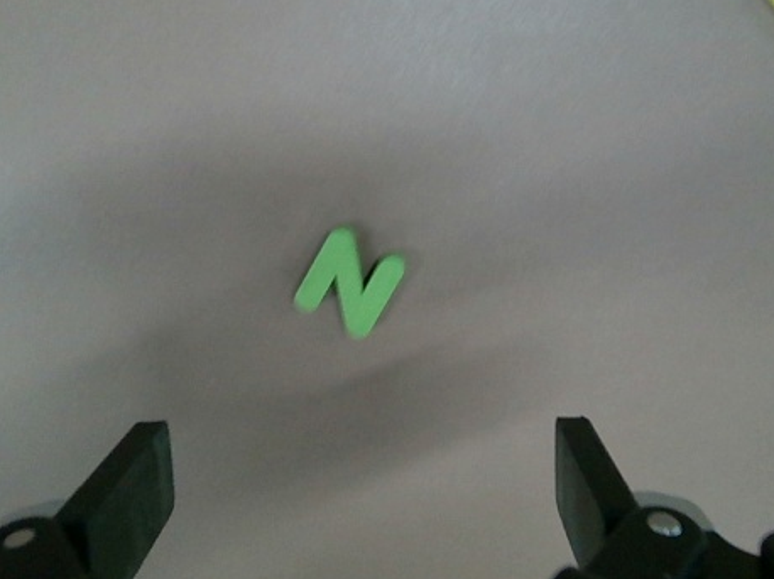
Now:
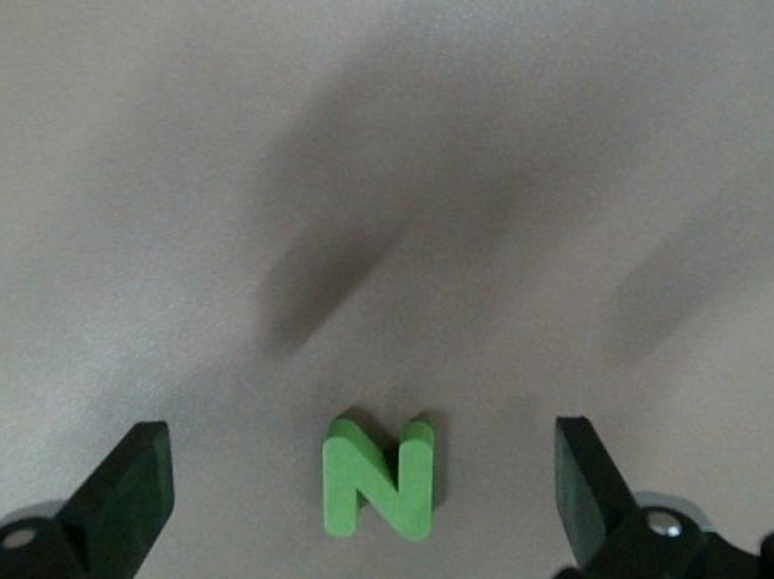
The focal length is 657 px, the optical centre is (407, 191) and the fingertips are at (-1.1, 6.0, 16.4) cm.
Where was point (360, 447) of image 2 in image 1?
[354, 247]
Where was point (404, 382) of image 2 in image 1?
[404, 218]
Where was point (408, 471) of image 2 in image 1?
[378, 280]
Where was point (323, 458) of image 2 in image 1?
[325, 241]
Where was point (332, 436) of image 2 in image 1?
[339, 228]
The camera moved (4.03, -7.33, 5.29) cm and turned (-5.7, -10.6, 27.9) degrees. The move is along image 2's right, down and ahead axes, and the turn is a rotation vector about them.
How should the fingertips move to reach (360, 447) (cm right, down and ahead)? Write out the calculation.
Match in image 1: (354, 247)
Lens distortion: small
Without the rotation = (354, 247) rotated by (5.7, 10.6, -27.9) degrees = (488, 173)
Shift in y = 173 - 447 = -274 px
Pixels from centre = 173 - 191 = -18 px
Depth = (focal length * move down - pixels from centre * move ahead) / shift = (657 * (-7.33) - (-18) * 5.29) / (-274) = (-4815.81 - (-95.22)) / (-274) = -4720.59 / (-274) = 17.2 cm
Right of the camera = (x - centre x) * depth / focal length = (360 - 407) * 17.2 / 657 = -1.2 cm
Down from the camera = (y - centre y) * depth / focal length = (447 - 191) * 17.2 / 657 = 6.7 cm
From the fingertips = (right, down, depth) - fingertips = (-1.2, 6.7, 17.2) - (-1.1, 6.0, 16.4) = (-0.1, 0.7, 0.8) cm
Is that point where the fingertips would close? maybe
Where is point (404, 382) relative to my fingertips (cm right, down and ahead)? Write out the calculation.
Match in image 1: (404, 218)
Lens distortion: small
Without the rotation = (404, 218) rotated by (5.7, 10.6, -27.9) degrees = (520, 124)
Shift in y = 124 - 382 = -258 px
Pixels from centre = 124 - 191 = -67 px
Depth = (focal length * move down - pixels from centre * move ahead) / shift = (657 * (-7.33) - (-67) * 5.29) / (-258) = (-4815.81 - (-354.43)) / (-258) = -4461.38 / (-258) = 17.3 cm
Right of the camera = (x - centre x) * depth / focal length = (404 - 407) * 17.3 / 657 = -0.1 cm
Down from the camera = (y - centre y) * depth / focal length = (382 - 191) * 17.3 / 657 = 5.0 cm
From the fingertips = (right, down, depth) - fingertips = (-0.1, 5.0, 17.3) - (-1.1, 6.0, 16.4) = (1.0, -1.0, 0.9) cm
Is that point where the fingertips would close? maybe
